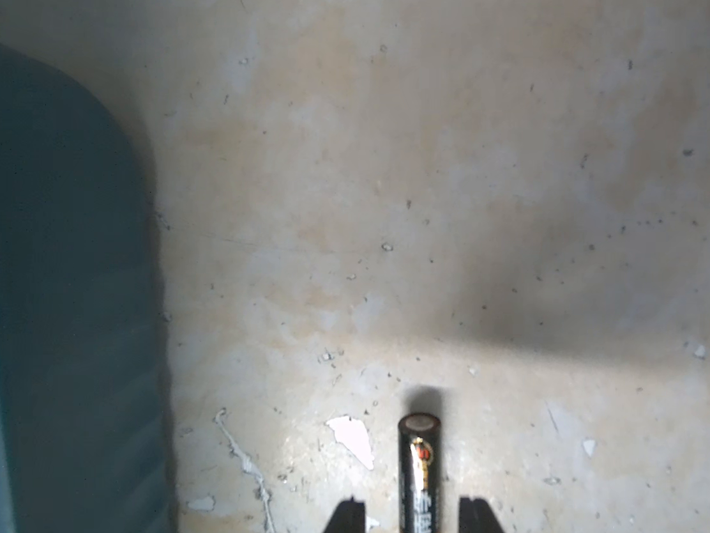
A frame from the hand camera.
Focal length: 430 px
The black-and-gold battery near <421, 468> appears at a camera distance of 129 millimetres.
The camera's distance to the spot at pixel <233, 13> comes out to 139 millimetres.
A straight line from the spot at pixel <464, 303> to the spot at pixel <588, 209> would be 45 millimetres long.
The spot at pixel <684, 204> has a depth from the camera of 119 millimetres.
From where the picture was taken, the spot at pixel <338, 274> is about 141 millimetres away.
